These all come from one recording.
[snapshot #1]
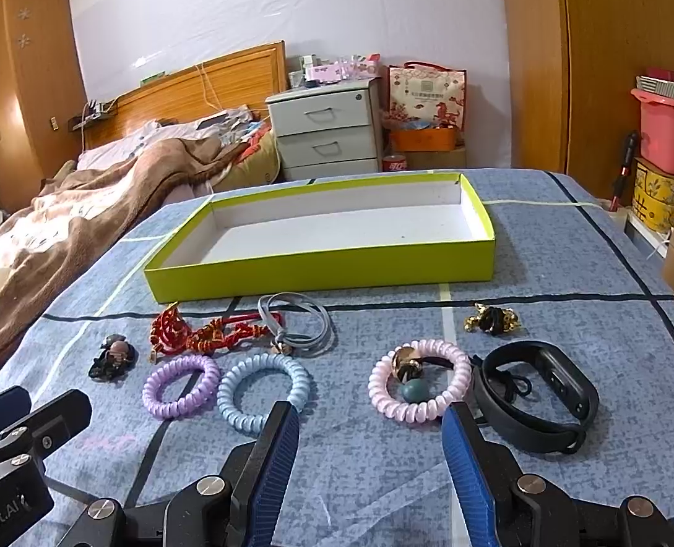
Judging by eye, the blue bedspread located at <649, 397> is 0.139 meters from the camera.
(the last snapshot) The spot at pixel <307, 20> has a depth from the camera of 1.549 meters.
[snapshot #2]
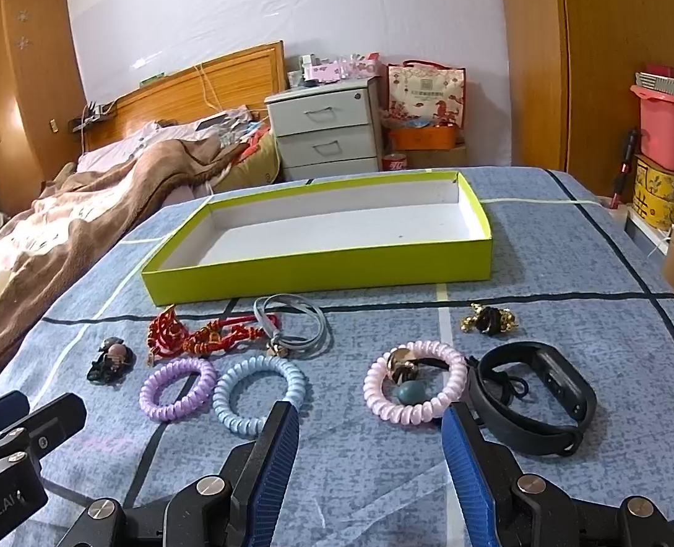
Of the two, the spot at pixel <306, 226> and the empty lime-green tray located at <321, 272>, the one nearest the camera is the empty lime-green tray located at <321, 272>.
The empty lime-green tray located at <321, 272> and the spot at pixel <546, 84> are 1.124 meters apart.
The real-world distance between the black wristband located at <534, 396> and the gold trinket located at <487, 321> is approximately 0.055 meters.
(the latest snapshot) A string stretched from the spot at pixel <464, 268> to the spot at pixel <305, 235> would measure 0.162 meters.
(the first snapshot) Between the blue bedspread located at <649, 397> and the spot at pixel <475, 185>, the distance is 0.313 meters.
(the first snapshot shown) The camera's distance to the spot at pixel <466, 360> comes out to 0.181 meters.
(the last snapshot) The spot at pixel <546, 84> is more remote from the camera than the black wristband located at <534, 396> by 0.792 meters.
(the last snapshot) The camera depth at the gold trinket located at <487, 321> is 0.205 meters.
